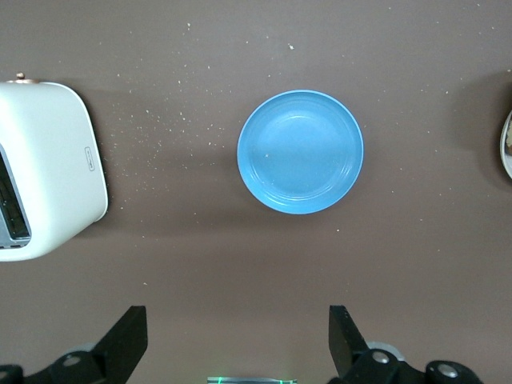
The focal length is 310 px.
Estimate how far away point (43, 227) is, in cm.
38.6
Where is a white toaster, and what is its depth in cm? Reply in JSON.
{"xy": [54, 196], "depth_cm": 39.4}
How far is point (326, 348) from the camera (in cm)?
63.9
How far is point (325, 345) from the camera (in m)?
0.637
